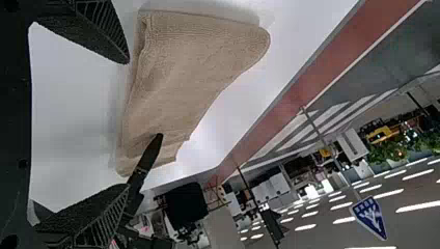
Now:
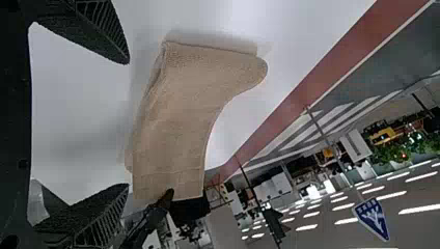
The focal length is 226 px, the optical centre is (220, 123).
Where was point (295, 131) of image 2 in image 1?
[291, 131]
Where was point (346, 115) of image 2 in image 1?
[342, 115]
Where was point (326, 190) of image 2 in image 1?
[324, 189]
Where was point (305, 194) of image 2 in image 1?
[303, 194]
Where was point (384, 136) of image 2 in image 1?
[380, 135]
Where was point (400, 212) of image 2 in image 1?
[397, 210]
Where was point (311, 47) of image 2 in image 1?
[300, 43]
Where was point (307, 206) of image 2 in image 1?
[305, 206]
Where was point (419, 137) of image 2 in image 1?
[415, 135]
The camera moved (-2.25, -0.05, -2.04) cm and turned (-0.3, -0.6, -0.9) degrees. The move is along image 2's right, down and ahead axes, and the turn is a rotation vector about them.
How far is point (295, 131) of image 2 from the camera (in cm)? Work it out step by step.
Same point in image 1: (291, 131)
Lens distortion: small
Corrected for the turn = (291, 131) rotated by (0.3, 0.6, 0.9) degrees = (293, 131)
Shift in x = 293 - 295 = -2 px, too small to triangulate
Depth ≈ 483.4 cm
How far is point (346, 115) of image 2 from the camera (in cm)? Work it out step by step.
Same point in image 1: (342, 115)
Lens distortion: small
Corrected for the turn = (342, 115) rotated by (0.3, 0.6, 0.9) degrees = (345, 116)
Shift in x = 345 - 346 = -1 px, too small to triangulate
Depth ≈ 551.6 cm
